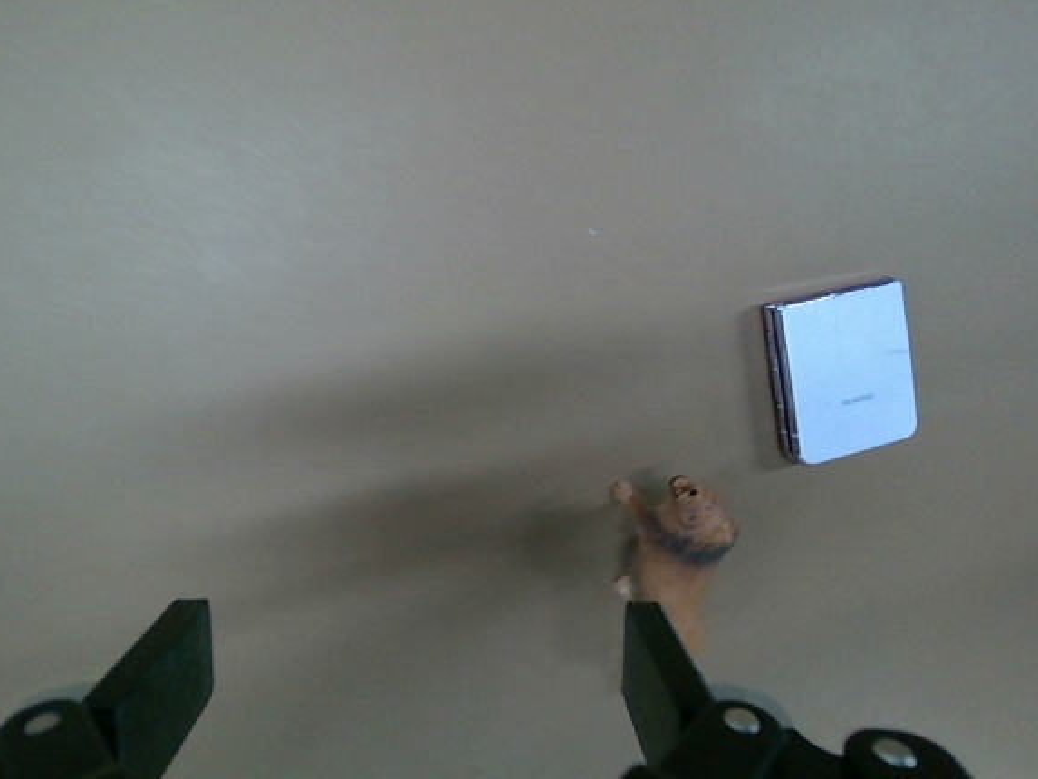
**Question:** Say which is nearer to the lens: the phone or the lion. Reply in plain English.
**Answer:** The nearer to the camera, of the phone and the lion, is the lion.

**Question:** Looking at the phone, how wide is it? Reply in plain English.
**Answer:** Width-wise, the phone comes in at 7.5 cm.

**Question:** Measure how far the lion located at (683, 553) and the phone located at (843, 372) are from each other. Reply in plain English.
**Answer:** The 3D distance between the lion and the phone comes to 13.8 cm.

